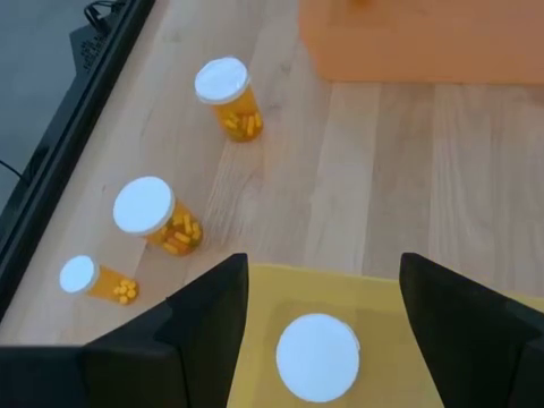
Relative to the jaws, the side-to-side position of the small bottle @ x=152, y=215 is 0.108 metres to the left.
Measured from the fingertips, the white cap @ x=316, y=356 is 0.103 metres away.
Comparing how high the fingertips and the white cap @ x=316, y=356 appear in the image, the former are higher.
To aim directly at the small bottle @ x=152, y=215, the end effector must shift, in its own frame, down.
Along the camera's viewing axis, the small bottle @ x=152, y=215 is 0.254 metres out.
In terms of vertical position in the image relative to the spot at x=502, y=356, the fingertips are further up.
